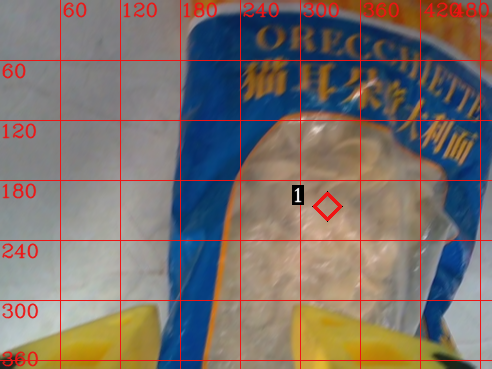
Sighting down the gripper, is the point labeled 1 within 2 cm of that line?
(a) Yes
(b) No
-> b
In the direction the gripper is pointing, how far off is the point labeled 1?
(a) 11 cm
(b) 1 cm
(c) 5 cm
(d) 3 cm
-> c
